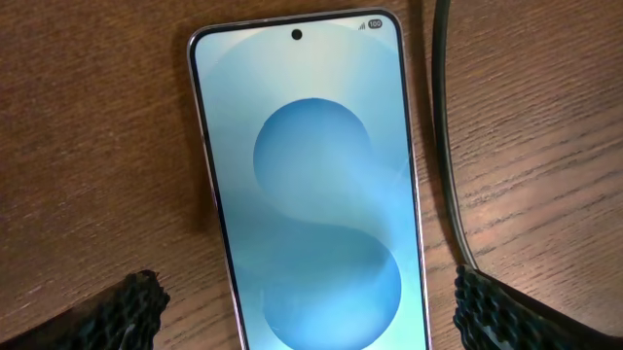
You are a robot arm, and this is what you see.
To bring the phone at pixel column 307, row 185 toward the charger at pixel column 447, row 146, should the gripper drag it leftward in the image?
no
If a cloth is pulled across the picture starting from the left edge, which gets covered first: the charger at pixel column 447, row 146 or the phone at pixel column 307, row 185?
the phone
